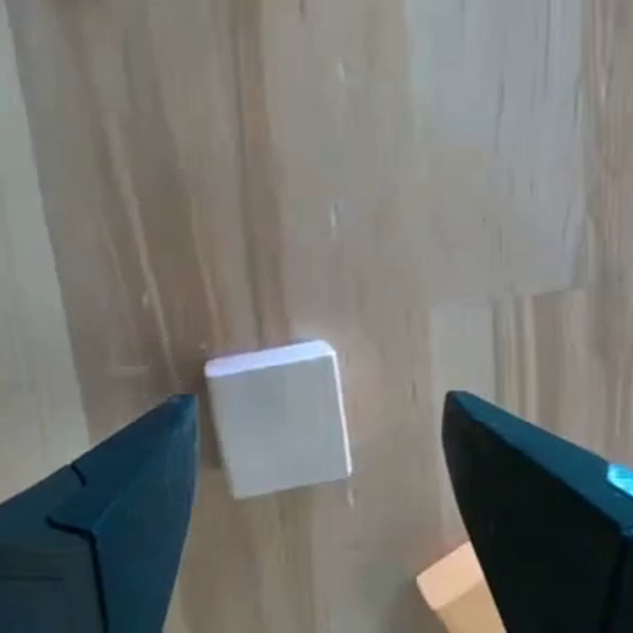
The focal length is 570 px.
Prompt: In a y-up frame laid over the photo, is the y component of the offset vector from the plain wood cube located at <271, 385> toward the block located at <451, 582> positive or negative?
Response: negative

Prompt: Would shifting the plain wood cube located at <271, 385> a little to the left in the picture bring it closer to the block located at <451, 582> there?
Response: no

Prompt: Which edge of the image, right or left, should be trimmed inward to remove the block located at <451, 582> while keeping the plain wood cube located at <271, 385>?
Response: right

